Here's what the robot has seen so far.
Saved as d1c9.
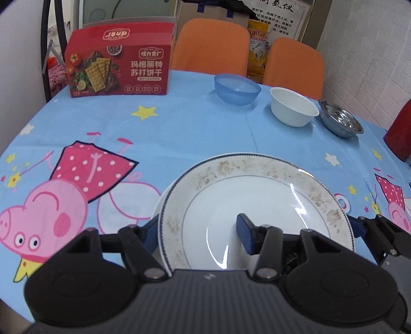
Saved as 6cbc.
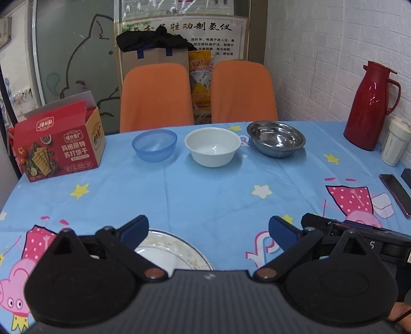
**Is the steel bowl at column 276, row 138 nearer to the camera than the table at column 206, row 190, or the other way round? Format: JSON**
{"answer": "table"}

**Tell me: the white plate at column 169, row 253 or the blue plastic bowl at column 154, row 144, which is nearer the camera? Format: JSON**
{"answer": "white plate"}

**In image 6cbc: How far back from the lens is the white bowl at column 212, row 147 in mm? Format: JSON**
{"answer_mm": 431}

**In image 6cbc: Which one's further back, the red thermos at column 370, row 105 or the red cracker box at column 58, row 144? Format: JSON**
{"answer": "red thermos"}

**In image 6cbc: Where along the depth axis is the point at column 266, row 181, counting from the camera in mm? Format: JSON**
{"answer_mm": 356}

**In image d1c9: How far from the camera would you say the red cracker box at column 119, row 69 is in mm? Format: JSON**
{"answer_mm": 297}

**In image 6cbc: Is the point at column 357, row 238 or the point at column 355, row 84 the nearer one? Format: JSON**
{"answer": "point at column 357, row 238"}

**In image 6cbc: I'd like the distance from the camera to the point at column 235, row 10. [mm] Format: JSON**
{"answer_mm": 971}

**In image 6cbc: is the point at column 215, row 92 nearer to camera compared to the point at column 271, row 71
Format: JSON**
{"answer": true}

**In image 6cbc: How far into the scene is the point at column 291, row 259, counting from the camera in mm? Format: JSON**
{"answer_mm": 67}

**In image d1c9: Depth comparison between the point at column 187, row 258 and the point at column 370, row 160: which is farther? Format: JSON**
{"answer": "point at column 370, row 160"}

